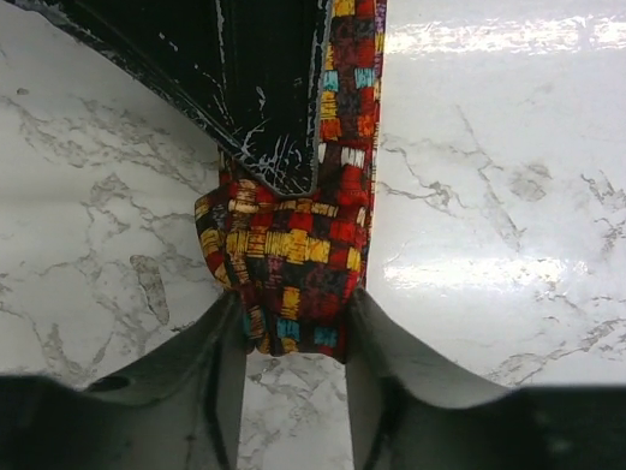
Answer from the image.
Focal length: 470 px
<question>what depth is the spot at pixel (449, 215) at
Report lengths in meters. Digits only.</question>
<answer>0.160</answer>
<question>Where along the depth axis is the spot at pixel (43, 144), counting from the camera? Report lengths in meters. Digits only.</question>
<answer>0.160</answer>
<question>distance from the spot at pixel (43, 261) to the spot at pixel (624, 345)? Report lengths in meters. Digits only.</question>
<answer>0.208</answer>
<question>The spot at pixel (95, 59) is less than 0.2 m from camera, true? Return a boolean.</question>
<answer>True</answer>
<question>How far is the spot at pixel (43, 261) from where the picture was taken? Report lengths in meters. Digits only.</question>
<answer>0.166</answer>
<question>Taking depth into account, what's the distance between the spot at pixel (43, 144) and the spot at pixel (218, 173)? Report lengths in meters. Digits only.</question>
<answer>0.063</answer>
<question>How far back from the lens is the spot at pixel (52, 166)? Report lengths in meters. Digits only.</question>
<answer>0.161</answer>
